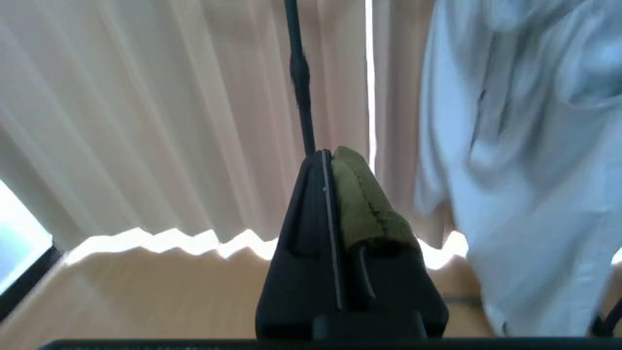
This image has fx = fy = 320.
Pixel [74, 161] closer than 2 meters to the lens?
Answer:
yes
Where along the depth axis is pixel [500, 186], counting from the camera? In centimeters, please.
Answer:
about 55 centimeters
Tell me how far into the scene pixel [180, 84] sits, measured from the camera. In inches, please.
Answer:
about 34 inches
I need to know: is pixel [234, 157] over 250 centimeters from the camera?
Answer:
no
